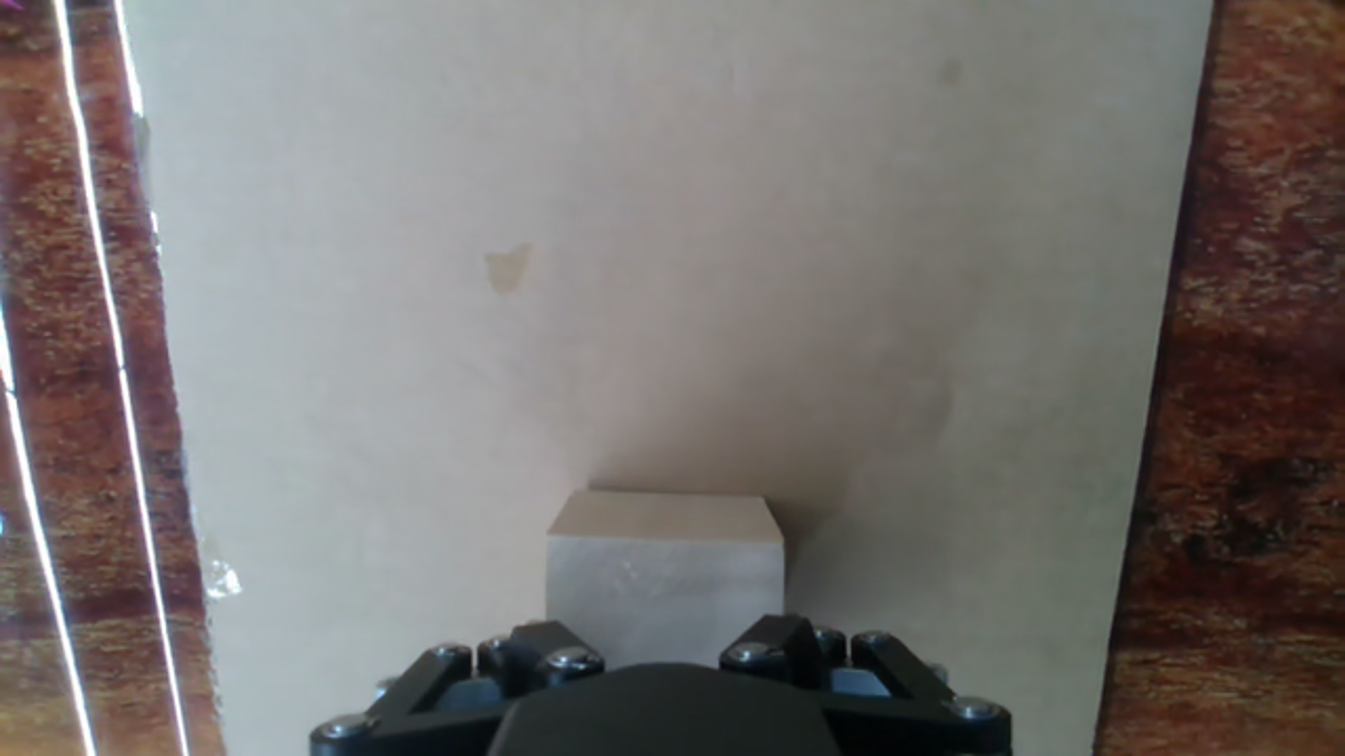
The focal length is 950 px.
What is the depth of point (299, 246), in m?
0.277
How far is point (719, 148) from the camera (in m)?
0.260
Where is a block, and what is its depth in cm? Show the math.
Pixel: (665, 559)
Edges: (547, 579), (782, 579)
Size in pixels = 782 - 547 = 235 px
Actual size ~ 4.9 cm
Depth = focal length * actual size / size in pixels = 950 * 4.9 / 235 = 19.8 cm
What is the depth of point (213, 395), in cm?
29.3
